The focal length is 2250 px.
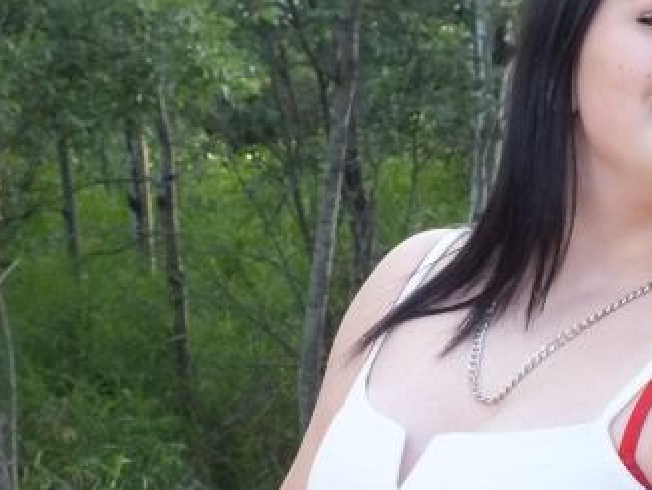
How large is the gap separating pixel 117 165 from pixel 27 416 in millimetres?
2721

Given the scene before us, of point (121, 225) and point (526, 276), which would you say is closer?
point (526, 276)

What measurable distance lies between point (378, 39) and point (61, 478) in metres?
3.01

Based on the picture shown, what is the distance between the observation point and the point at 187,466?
1302 centimetres

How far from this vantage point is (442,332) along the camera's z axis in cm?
242

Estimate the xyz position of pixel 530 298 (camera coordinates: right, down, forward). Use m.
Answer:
(0.22, 0.06, 2.38)

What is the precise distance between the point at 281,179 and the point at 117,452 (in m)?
2.24

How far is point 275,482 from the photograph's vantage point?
44.5 ft

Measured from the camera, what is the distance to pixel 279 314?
47.0 ft

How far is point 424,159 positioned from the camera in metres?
13.4

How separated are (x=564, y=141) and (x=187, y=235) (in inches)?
496

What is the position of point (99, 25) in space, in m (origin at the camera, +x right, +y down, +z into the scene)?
(-1.01, -0.98, 10.06)

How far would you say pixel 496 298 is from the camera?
7.92ft

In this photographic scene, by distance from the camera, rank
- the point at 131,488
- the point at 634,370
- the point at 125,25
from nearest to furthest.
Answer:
the point at 634,370, the point at 125,25, the point at 131,488

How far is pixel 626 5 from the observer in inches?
91.4

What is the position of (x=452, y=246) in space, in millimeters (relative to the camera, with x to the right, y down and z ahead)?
(147, 1, 2611)

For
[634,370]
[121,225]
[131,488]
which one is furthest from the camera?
[121,225]

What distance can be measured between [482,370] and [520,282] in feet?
0.49

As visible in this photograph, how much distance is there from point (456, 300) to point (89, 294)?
11.9 meters

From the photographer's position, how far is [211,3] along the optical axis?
10.4 metres

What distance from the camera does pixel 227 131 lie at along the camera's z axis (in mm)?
13825
